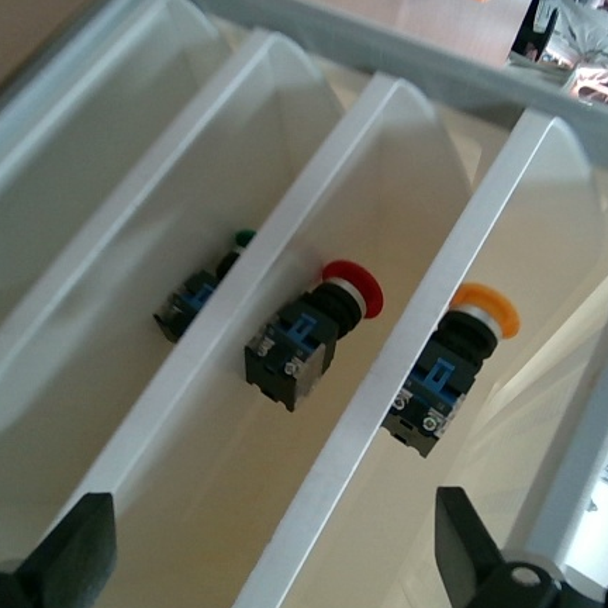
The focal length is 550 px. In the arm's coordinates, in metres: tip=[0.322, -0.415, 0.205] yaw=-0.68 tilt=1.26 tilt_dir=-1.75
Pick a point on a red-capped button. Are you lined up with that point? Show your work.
Red-capped button: at (315, 331)
Where the gripper would land if lowered straight down: (161, 420)
Gap right in the image ~ 0.064 m
Gap up in the image ~ -0.028 m, ignoring height (the point only appears above the landing spot because of the viewpoint)
Image right, in the arm's axes = (cos(yaw), sin(yaw)) = (cos(-0.68), sin(-0.68)) = (0.778, -0.629)
Image up, in the arm's axes = (-sin(yaw), cos(yaw)) = (0.629, 0.778)
Move = gap right * image right + gap up * image up = 0.064 * (0.778, -0.629) + (-0.028) * (0.629, 0.778) = (0.032, -0.062) m
New position = tip + move = (0.322, -0.415) + (0.032, -0.062) = (0.354, -0.477) m
Distance to move = sqrt(0.032**2 + (-0.062)**2) = 0.070 m
Lined up (within 0.02 m)? 0.070 >= 0.02, so no
